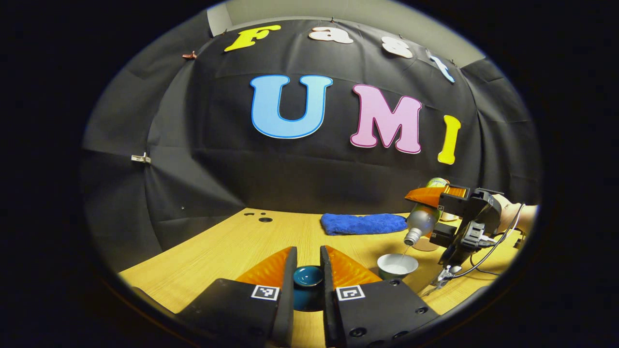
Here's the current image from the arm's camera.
What's the distance to the spot at (352, 226) from the camera position, in centimetres? Answer: approx. 50.7 centimetres
Can you tell me which is farther away, the spot at (247, 99) or the bench at (232, 247)? Answer: the spot at (247, 99)
how far away is the spot at (350, 113) from the camera in this shot
Answer in centimetres. Answer: approx. 58.7 centimetres
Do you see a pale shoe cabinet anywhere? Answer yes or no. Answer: no
